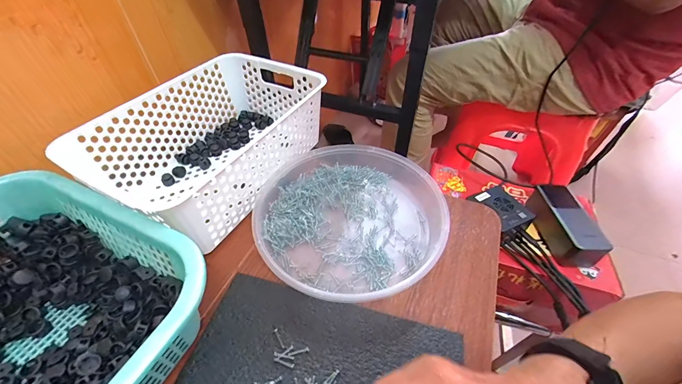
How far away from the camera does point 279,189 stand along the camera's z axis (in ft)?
1.369

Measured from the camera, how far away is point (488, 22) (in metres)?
0.787

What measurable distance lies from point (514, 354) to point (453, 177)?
1.384ft

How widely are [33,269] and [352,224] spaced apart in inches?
13.71

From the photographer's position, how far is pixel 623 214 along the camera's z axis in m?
1.370

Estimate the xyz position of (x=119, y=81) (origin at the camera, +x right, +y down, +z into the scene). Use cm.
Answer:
(-34.8, -17.4, 47.1)

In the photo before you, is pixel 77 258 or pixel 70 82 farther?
pixel 70 82

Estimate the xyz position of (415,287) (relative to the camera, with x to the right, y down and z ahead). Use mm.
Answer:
(83, 107, 335)

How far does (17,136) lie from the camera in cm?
37.4

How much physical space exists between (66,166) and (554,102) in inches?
33.78

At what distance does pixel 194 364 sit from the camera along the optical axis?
0.282 metres

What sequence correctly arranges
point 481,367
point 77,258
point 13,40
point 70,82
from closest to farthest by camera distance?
point 481,367 < point 77,258 < point 13,40 < point 70,82

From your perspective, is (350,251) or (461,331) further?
(350,251)

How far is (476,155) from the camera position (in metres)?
1.144

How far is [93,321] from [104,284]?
36 mm

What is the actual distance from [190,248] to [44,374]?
6.90 inches

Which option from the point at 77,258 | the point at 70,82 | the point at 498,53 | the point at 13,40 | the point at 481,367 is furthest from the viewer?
the point at 498,53

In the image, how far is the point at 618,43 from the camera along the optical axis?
0.555 meters

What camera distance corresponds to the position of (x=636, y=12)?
0.515 m

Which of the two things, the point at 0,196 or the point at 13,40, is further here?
the point at 13,40

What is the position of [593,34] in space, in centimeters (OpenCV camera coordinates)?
(47.6, -29.8, 56.5)

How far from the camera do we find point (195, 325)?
29.9cm

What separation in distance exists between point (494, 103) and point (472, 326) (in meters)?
0.573
